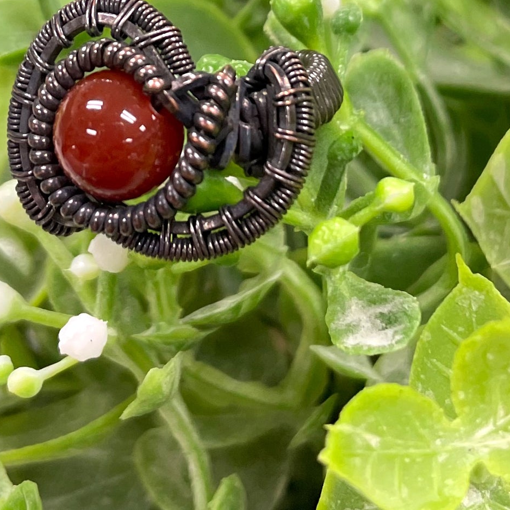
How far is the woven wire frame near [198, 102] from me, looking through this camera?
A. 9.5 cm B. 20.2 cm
A
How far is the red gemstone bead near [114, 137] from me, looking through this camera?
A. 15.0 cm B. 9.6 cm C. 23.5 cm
B
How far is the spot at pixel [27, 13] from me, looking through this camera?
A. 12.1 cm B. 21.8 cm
A
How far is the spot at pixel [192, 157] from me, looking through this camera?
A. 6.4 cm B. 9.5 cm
B
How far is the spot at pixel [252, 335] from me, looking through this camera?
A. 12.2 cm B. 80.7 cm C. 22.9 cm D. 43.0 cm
A
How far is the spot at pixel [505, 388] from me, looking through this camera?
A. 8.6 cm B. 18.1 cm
A
